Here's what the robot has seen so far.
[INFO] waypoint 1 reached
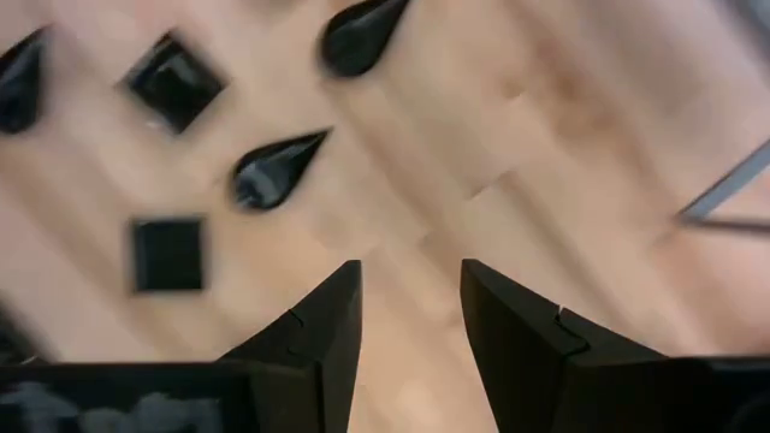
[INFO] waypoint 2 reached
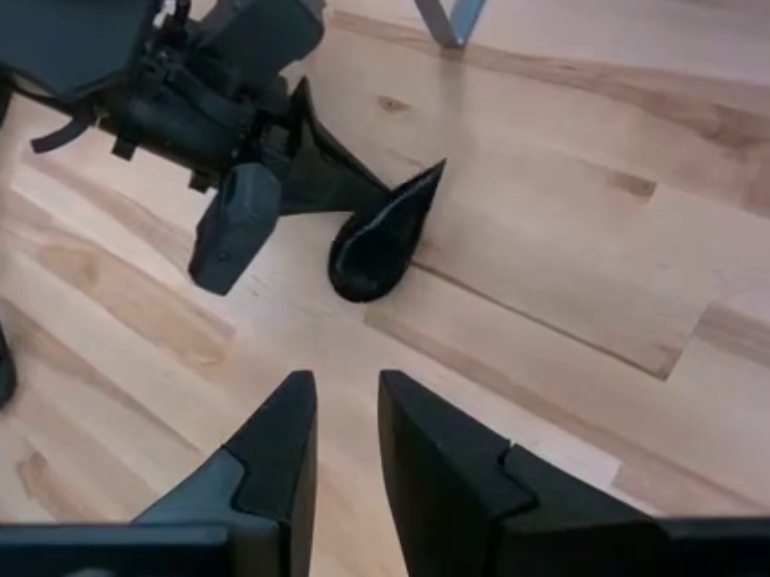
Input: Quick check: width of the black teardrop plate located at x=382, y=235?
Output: 37 mm
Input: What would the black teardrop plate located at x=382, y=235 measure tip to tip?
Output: 84 mm
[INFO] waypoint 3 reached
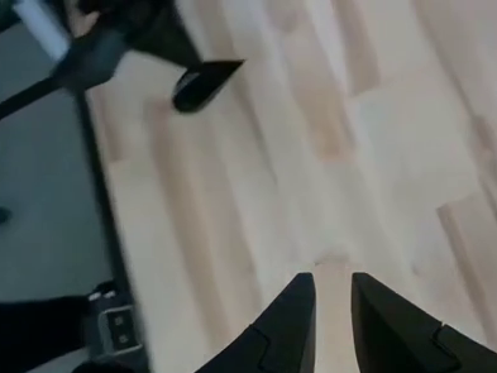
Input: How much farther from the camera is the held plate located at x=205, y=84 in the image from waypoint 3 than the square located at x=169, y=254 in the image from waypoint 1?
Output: 67 mm
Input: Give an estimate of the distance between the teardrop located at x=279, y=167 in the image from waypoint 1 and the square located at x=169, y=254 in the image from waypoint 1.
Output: 117 mm
